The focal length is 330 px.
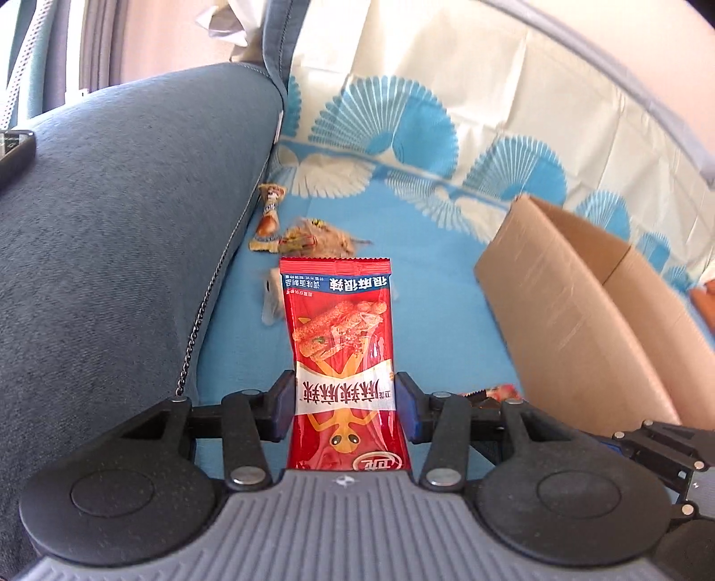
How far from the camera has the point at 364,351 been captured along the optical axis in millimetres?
156

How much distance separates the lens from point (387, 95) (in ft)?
1.577

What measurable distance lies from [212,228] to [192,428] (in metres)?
0.159

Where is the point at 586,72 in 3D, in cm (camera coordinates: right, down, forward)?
(52.1, -49.3, 45.2)

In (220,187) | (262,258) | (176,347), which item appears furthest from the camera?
(262,258)

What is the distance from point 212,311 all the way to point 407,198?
1.275 feet

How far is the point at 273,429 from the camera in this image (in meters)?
0.095

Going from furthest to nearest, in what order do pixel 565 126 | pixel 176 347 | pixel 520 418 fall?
pixel 565 126 → pixel 176 347 → pixel 520 418

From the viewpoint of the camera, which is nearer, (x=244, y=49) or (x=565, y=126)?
(x=244, y=49)

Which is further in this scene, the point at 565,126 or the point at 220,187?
the point at 565,126

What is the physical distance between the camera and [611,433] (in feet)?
0.580

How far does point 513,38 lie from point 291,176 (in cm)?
51.0

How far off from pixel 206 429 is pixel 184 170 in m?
0.151

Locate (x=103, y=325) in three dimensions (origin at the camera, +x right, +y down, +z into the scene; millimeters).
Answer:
(-88, 10, 96)

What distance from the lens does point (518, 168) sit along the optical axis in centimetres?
56.5

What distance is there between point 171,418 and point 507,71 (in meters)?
0.693

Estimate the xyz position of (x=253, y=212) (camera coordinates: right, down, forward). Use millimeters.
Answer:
(-120, -109, 403)

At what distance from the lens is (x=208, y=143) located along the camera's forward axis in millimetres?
204

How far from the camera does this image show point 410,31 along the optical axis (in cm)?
42.4

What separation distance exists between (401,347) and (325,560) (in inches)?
10.20

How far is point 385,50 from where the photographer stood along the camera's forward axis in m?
0.439

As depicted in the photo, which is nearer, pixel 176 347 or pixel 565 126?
pixel 176 347

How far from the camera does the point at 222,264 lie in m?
0.272
